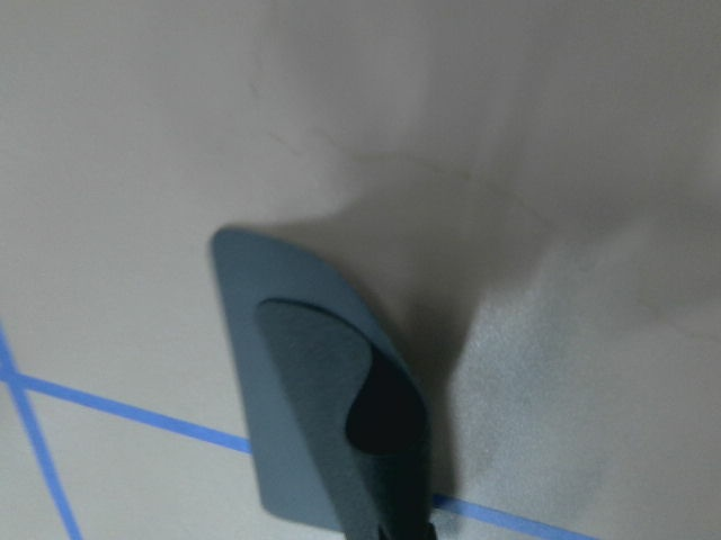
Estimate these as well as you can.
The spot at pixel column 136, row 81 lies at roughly 159 millimeters from the camera.
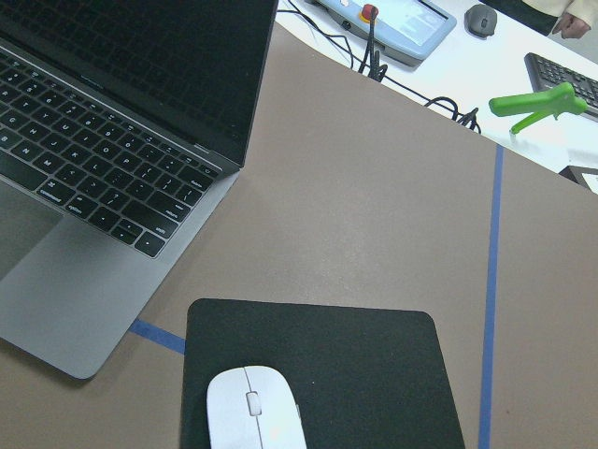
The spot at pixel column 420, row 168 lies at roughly 482 millimeters from the camera.
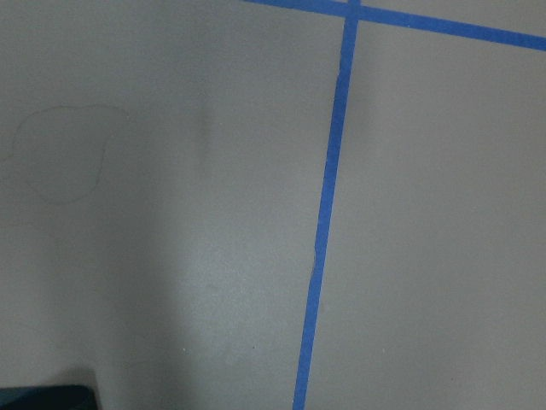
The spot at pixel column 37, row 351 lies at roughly 301 millimeters from the camera.
